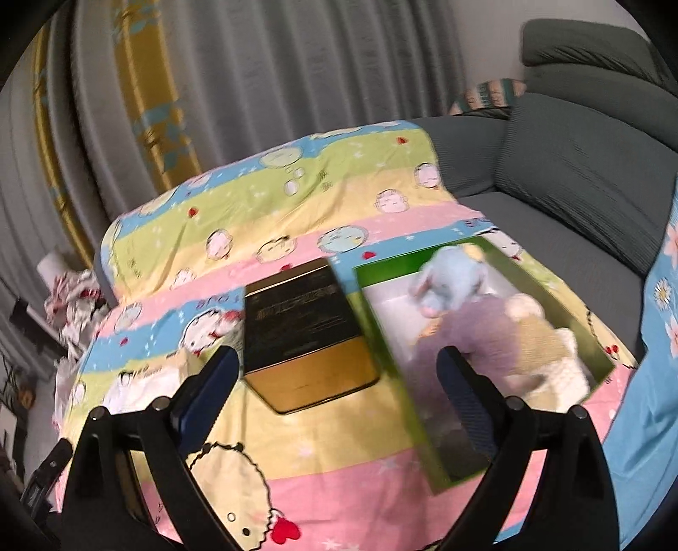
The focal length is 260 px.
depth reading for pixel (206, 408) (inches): 3.0
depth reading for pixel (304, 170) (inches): 23.6
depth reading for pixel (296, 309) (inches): 10.4
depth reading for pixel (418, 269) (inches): 13.7
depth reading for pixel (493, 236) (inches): 18.0
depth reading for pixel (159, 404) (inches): 2.5
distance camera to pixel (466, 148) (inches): 25.2
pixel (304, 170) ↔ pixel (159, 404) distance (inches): 24.3
